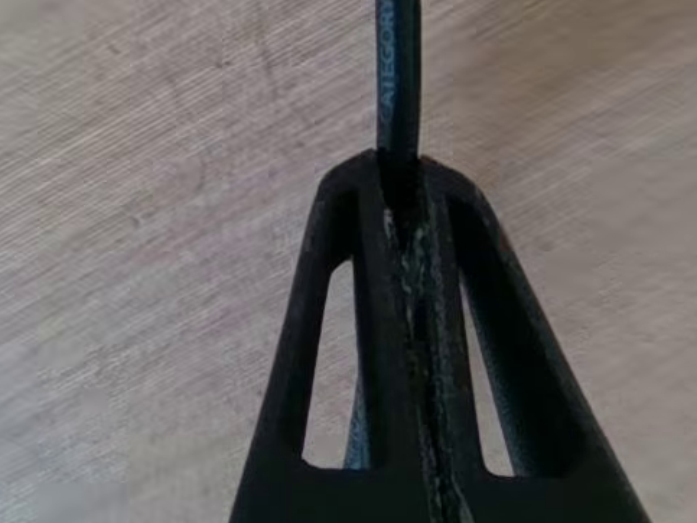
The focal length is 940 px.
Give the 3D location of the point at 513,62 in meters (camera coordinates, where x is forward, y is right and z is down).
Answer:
(0.130, 0.023, -0.028)

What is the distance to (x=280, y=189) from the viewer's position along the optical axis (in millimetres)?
137

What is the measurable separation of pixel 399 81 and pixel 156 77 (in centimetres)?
3.7

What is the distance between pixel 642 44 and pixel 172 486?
0.10 m

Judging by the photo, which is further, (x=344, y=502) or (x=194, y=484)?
(x=194, y=484)

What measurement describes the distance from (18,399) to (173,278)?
0.105 ft

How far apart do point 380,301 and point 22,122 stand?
0.207 feet

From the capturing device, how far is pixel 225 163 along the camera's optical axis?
0.14m

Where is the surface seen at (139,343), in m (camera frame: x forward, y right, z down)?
(0.143, -0.032, 0.012)

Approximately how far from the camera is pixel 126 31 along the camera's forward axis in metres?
0.13

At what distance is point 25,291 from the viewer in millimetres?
140

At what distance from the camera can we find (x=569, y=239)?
0.14m

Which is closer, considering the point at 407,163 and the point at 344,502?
the point at 344,502

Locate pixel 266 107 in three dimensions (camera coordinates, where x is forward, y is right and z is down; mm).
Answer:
(133, -12, -22)

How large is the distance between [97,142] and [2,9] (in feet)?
0.07

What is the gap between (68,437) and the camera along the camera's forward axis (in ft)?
0.48

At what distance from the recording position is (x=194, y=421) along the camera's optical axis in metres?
0.15

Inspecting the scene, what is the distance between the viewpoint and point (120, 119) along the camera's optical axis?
133mm

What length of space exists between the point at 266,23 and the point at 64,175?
0.121 ft

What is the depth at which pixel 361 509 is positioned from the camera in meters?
0.08
